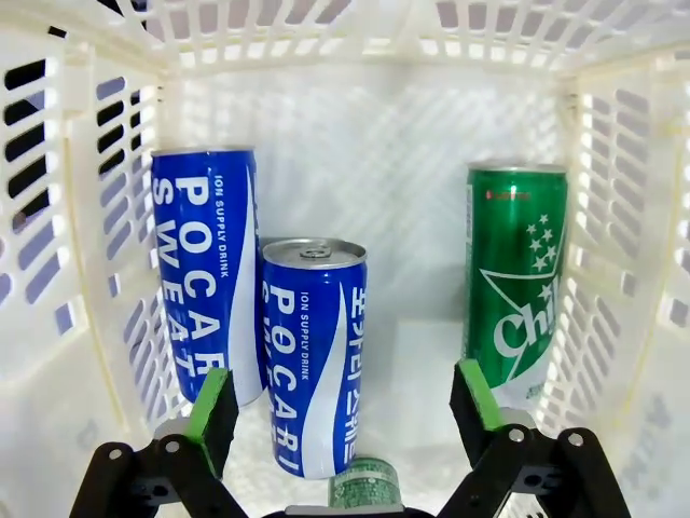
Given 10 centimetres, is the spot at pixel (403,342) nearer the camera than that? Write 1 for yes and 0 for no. 0
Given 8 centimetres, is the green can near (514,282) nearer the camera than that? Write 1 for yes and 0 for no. 0
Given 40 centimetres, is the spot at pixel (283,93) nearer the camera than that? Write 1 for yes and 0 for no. 1
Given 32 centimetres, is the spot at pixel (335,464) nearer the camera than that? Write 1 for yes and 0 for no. 1
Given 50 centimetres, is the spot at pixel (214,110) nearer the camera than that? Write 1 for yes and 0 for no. 1
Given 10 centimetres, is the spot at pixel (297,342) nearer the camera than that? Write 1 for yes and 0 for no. 0
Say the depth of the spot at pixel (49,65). 9.4 centimetres
